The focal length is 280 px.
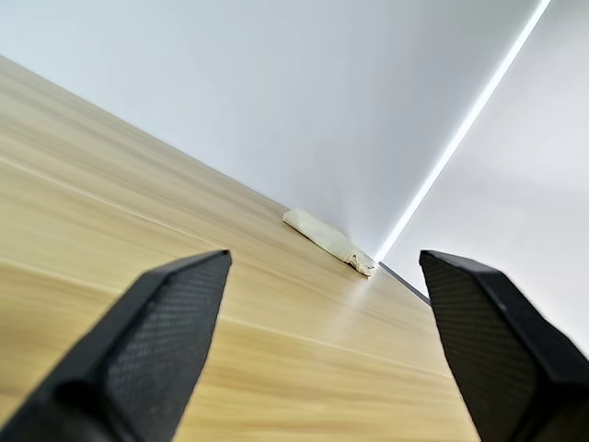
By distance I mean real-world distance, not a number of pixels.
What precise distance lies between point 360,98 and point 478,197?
0.423m

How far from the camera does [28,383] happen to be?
4.21 inches

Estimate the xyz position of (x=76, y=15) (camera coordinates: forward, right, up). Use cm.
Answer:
(49.3, -41.0, 40.1)

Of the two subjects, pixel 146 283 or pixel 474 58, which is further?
pixel 474 58

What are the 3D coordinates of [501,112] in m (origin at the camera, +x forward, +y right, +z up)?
(0.789, 0.558, 0.352)

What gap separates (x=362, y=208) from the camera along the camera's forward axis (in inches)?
33.69

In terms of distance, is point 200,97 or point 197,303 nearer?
point 197,303

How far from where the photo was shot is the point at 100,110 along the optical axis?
0.567m

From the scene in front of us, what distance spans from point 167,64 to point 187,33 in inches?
2.83

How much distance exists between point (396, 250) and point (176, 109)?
2.421ft

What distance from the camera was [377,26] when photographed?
2.187ft

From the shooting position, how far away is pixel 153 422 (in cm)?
5.7

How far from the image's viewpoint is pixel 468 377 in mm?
71

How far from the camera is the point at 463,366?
0.074 m

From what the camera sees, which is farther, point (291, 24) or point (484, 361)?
point (291, 24)

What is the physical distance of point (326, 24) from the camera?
627mm

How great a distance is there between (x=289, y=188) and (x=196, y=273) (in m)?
0.701

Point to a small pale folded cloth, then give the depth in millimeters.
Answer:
[329, 241], 626 millimeters
